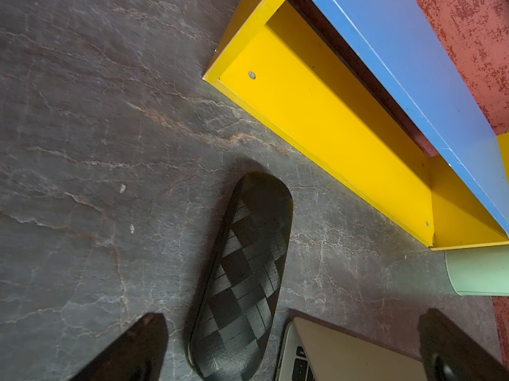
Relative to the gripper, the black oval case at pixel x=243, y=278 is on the left.
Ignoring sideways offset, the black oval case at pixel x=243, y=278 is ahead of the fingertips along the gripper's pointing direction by 8.4 cm.
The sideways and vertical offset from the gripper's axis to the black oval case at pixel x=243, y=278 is 3.7 cm to the left and 7.0 cm down.
